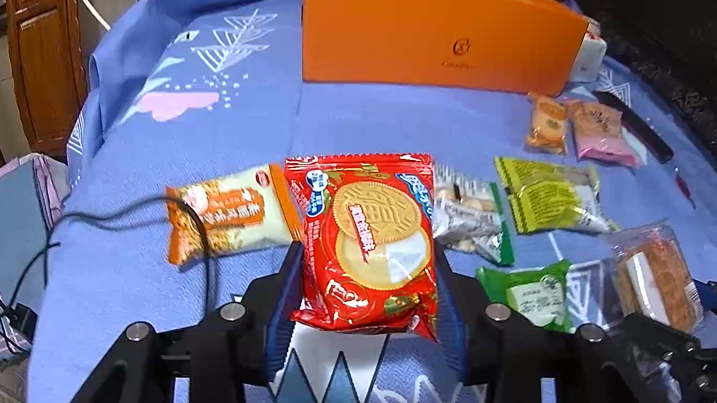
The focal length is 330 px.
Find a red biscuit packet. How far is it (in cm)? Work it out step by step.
Pixel: (367, 206)
Endpoints: (305, 249), (432, 245)
Size in pixels = √((432 − 305)² + (249 − 245)²) = 127 px
Actual size ≈ 4.3 cm
Distance = focal length × actual size ÷ size in pixels = 330 × 4.3 ÷ 127 = 11.2 cm
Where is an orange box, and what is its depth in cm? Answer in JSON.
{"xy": [385, 17], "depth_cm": 28.0}
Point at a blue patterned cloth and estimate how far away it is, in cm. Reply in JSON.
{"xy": [199, 91], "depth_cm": 29.6}
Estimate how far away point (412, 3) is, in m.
0.27
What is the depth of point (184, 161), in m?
0.23
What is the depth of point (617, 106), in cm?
39.3
